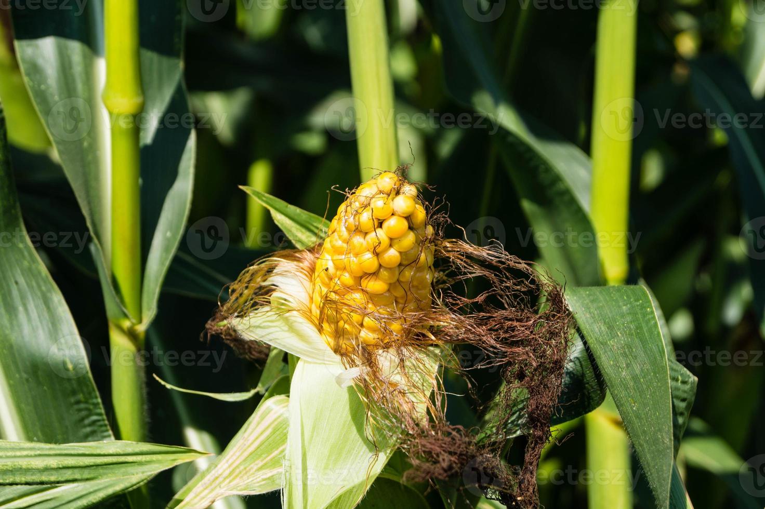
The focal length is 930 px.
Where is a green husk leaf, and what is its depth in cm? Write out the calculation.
Location: (328, 442)
Edge pixels: (317, 364), (335, 506)
Size in the image = sqrt((335 - 317)^2 + (506 - 364)^2) = 143 px
True size: about 5.0 cm
Depth = focal length * true size / size in the image = 930 * 5.0 / 143 = 32.5 cm
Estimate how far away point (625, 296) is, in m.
0.35
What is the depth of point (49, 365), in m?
0.40
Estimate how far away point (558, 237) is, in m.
0.45
